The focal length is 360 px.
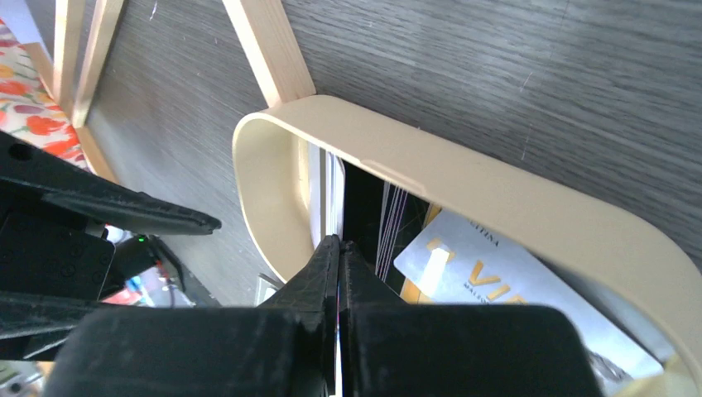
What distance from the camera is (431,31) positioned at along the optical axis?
0.13 m

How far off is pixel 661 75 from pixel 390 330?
0.350 ft

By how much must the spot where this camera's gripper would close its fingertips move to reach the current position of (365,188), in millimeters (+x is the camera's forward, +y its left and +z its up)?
(7, -11, 24)

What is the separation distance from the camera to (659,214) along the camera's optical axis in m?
0.10

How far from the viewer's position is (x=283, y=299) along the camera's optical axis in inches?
3.32

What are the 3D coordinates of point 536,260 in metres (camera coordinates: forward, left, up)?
(0.119, -0.064, -0.019)

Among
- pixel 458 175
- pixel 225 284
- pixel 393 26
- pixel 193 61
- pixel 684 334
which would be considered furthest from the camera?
pixel 225 284

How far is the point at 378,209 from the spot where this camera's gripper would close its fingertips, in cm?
2.5

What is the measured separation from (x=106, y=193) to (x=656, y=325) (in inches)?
7.22

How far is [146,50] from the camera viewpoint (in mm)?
301

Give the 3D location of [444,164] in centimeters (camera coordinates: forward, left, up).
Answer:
(11.8, -3.2, 1.3)

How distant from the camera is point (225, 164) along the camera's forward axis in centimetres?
29.1

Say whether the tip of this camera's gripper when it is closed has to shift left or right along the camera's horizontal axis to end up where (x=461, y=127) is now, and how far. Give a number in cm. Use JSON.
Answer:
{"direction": "right", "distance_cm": 4.7}

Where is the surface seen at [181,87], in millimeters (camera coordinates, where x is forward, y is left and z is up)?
(285, 132, 93)

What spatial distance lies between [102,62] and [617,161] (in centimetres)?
45.3

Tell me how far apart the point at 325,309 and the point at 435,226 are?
0.249 ft

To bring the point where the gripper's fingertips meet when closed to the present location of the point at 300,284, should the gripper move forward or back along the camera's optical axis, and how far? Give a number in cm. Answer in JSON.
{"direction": "back", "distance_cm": 5.4}

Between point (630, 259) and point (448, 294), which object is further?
point (448, 294)

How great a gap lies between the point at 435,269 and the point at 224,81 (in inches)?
7.19

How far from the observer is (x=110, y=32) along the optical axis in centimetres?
32.2

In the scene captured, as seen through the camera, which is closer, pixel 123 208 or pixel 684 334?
pixel 684 334

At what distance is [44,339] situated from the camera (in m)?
0.15

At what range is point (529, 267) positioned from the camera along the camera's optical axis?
122 millimetres

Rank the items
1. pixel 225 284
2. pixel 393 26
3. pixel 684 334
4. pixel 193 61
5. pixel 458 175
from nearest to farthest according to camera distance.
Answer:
pixel 684 334 → pixel 458 175 → pixel 393 26 → pixel 193 61 → pixel 225 284

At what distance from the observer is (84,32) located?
0.997 feet

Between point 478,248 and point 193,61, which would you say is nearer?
point 478,248

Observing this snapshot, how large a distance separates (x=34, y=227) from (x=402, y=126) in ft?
0.57
